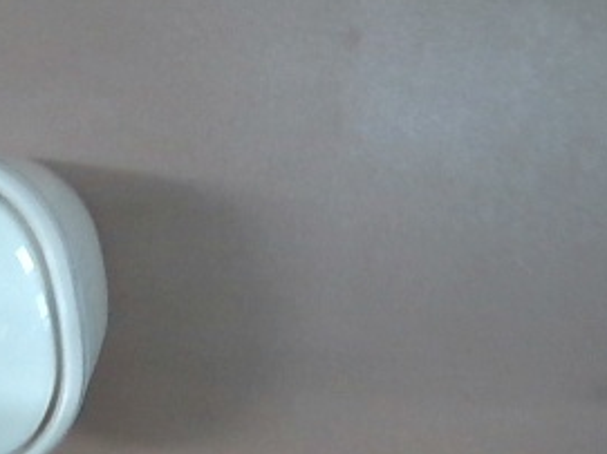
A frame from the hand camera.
Question: How much distance separates the camera from the point at (x=229, y=262)? Tell me briefly.
Answer: Depth: 45.3 cm.

Question: Say whether the point at (x=547, y=345) is located less than 20 cm from the camera that shot this. Return a boolean.
Answer: false

Question: What's the camera depth reading for the point at (x=290, y=434)? Tell me briefly.
Answer: Maybe 46.7 cm.

Question: Camera-to-point at (x=110, y=448) range? Tell me briefly.
Answer: About 45.8 cm.

